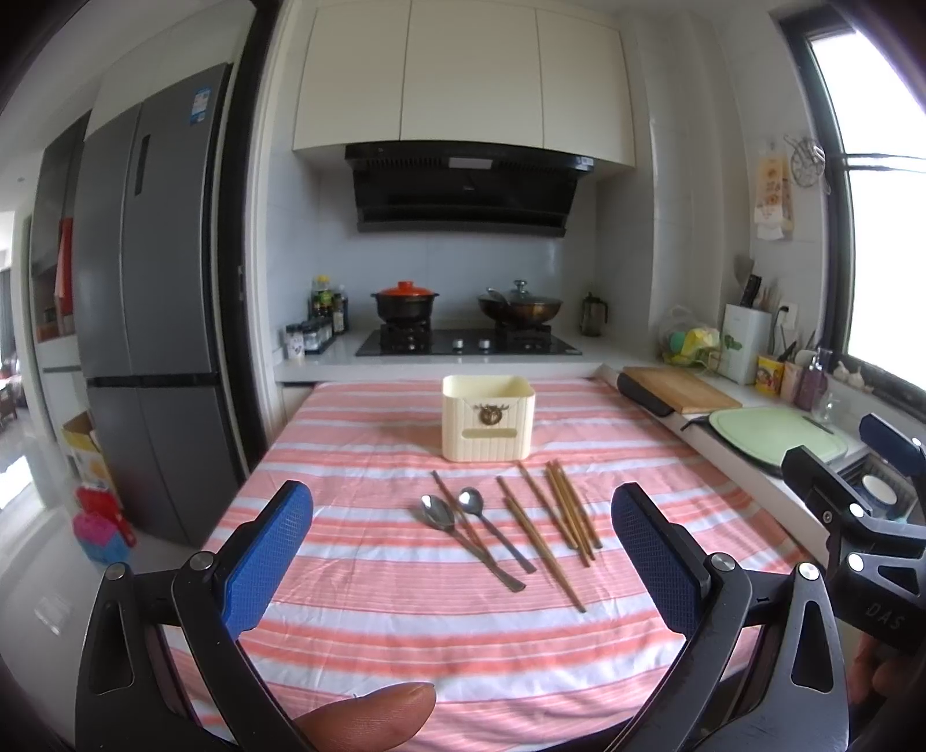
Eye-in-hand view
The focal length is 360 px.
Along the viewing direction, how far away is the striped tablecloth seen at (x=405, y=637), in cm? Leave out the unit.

29.2

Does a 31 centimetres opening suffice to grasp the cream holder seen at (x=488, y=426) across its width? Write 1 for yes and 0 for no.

1

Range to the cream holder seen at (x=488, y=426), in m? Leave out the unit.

0.614

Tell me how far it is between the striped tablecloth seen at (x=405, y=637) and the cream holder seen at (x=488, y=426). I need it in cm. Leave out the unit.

38.4

